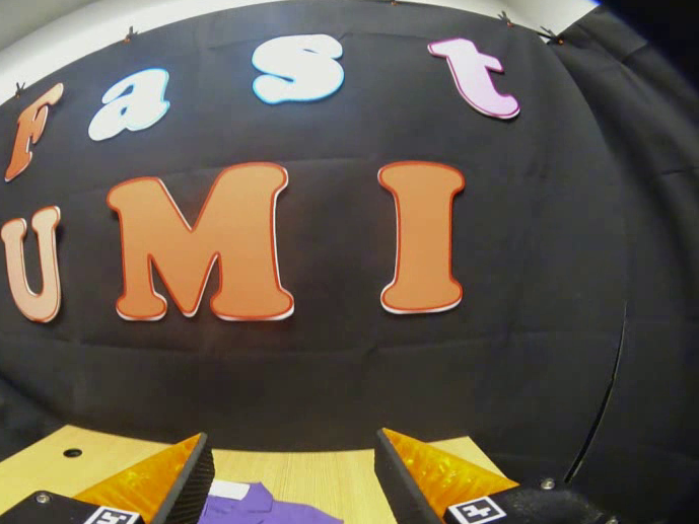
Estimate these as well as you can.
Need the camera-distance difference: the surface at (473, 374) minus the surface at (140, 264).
About 11.0 cm.
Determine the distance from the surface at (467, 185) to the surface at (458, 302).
That's roughly 24.6 cm.
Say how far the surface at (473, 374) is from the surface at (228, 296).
Close to 52.8 cm.
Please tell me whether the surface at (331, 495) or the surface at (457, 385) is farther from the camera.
The surface at (457, 385) is deeper.
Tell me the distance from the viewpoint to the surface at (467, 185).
It's about 57.3 cm away.
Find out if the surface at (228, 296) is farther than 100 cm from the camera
no
